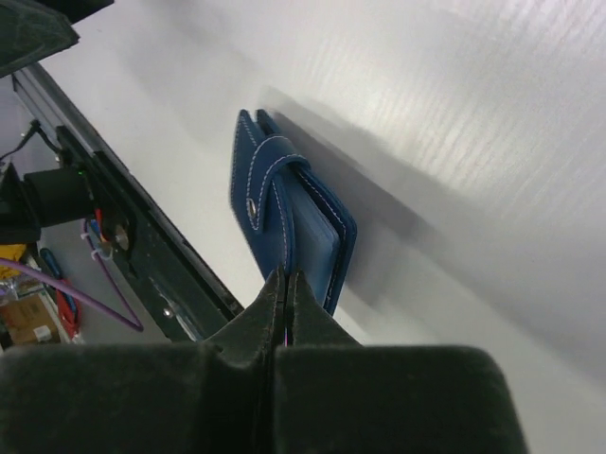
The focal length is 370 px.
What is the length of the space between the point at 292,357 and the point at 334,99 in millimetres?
164

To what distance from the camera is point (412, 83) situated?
0.151 meters

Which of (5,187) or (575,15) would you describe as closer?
(575,15)

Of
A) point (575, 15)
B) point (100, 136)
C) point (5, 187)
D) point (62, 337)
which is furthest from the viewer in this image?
point (62, 337)

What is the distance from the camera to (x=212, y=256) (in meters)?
0.303

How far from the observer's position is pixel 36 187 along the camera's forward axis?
391 millimetres

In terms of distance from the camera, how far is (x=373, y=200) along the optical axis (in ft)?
0.592

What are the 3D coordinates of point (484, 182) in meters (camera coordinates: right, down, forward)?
(0.069, -0.018, 0.143)

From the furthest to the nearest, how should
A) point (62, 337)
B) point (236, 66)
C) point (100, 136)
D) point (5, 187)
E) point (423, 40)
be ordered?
1. point (62, 337)
2. point (100, 136)
3. point (5, 187)
4. point (236, 66)
5. point (423, 40)

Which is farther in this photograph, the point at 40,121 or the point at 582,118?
the point at 40,121

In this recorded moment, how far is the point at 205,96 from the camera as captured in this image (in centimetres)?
24.8

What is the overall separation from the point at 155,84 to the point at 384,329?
0.812ft

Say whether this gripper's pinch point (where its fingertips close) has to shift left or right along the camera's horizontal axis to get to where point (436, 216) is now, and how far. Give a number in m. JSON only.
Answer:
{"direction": "right", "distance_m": 0.063}

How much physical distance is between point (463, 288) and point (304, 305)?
0.296ft

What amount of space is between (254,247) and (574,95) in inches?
5.60

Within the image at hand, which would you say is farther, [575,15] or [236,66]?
[236,66]

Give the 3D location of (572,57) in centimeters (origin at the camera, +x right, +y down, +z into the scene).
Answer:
(8.3, -5.4, 11.5)

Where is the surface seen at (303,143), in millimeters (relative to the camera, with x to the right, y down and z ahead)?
(-1, -46, 201)

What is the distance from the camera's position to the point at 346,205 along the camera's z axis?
0.193 meters

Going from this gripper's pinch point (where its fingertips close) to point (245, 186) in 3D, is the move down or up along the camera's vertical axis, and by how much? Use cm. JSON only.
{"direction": "up", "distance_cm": 4.1}

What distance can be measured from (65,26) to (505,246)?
0.648 ft

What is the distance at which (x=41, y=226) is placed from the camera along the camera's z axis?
0.399m

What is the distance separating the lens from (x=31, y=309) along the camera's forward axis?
2.152 m

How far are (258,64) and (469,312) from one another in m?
0.169

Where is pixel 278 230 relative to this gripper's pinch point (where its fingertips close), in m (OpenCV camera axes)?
(-0.006, -0.019, 0.013)

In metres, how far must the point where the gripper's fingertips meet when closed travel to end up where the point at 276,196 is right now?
0.034

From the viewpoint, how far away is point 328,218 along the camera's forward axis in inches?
6.00
